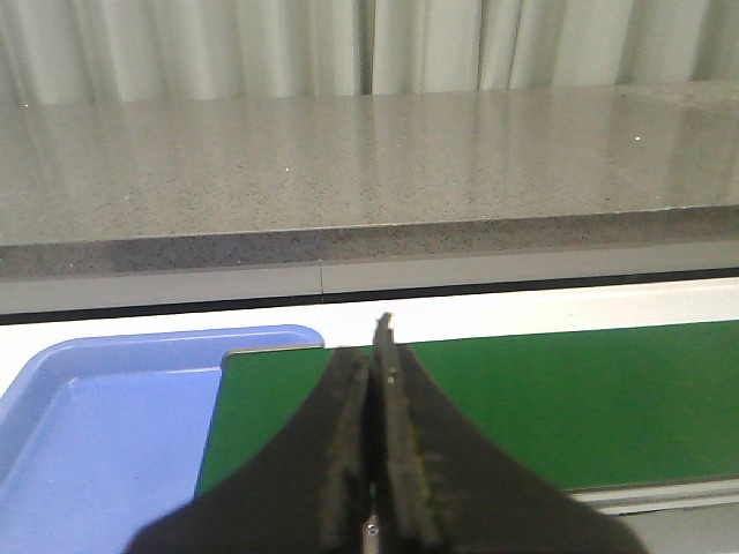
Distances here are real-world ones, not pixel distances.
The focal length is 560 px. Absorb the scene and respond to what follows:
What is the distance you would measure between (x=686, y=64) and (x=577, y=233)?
0.900m

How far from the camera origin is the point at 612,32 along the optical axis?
4.031ft

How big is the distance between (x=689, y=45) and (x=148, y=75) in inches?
45.27

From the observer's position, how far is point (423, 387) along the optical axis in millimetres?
96

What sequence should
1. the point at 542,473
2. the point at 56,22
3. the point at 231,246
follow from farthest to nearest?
the point at 56,22, the point at 231,246, the point at 542,473

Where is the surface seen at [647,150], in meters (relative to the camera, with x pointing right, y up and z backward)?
(0.383, 0.140, -0.791)

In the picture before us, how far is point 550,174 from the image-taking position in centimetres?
72.5

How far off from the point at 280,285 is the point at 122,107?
26.21 inches

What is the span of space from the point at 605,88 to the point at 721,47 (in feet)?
1.061

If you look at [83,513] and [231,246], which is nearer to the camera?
[83,513]

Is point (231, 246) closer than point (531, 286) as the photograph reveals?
Yes

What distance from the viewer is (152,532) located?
6.0 centimetres

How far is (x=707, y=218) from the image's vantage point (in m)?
0.624

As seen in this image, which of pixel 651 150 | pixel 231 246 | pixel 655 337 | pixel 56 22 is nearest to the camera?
pixel 655 337

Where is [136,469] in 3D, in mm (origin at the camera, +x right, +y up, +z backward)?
(-176, -164, -431)

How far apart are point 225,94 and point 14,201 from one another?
56.7 centimetres

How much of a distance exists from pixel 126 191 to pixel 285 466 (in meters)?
0.687

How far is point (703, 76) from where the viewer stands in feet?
4.182

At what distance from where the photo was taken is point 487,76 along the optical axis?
124.9 cm

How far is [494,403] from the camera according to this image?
0.391 m

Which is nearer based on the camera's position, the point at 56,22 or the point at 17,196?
the point at 17,196

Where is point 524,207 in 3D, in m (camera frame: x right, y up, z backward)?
(0.172, 0.049, -0.633)

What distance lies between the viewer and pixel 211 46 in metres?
1.103
